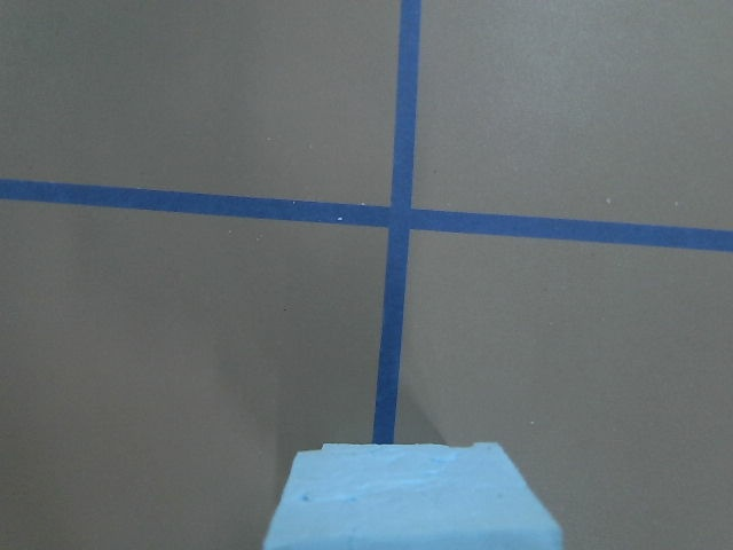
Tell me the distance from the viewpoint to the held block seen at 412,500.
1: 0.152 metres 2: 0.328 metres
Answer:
1: 0.152 metres
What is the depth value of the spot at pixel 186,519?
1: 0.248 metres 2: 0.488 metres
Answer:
1: 0.248 metres
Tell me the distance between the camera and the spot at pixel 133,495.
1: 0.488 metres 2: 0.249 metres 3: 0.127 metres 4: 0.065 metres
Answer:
2: 0.249 metres
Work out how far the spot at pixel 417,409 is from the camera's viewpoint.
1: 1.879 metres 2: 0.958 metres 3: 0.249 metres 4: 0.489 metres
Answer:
3: 0.249 metres
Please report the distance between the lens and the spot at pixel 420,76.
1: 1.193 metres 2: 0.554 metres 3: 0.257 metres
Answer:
3: 0.257 metres
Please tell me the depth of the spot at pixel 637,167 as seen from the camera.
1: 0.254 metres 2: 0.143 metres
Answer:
1: 0.254 metres
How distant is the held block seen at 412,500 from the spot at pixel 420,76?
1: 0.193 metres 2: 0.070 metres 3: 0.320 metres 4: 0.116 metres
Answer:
1: 0.193 metres
